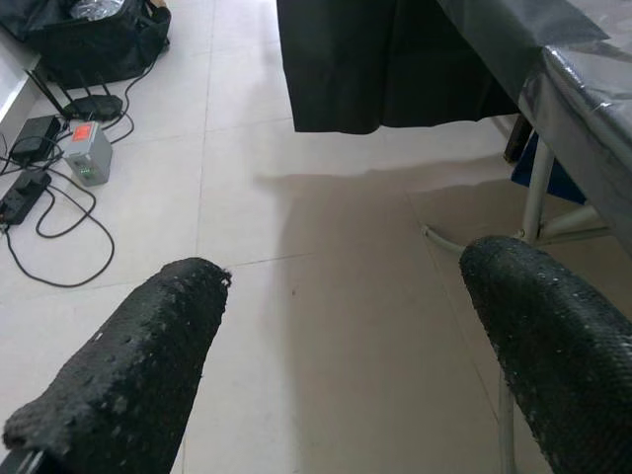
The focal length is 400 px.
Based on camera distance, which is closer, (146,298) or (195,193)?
(146,298)

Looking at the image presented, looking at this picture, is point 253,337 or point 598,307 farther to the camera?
point 253,337

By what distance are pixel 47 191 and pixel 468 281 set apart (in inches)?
53.49

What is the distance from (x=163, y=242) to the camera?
3.327ft

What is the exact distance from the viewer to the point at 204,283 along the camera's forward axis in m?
0.089

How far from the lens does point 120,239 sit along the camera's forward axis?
1.037 metres

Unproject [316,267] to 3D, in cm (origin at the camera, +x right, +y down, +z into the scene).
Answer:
(1.2, 5.4, 94.7)

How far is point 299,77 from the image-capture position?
812 millimetres

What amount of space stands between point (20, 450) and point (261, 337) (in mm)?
824

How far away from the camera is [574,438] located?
0.065 meters

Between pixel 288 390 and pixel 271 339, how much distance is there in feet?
0.372

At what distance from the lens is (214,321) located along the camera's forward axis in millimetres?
93

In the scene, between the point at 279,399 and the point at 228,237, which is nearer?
the point at 279,399

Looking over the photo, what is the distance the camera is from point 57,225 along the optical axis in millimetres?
1095

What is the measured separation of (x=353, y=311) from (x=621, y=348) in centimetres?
82.4

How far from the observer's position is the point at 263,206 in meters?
1.049

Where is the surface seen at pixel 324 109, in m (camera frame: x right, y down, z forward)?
(0.027, -0.281, 0.838)

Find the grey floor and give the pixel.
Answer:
[327,247]
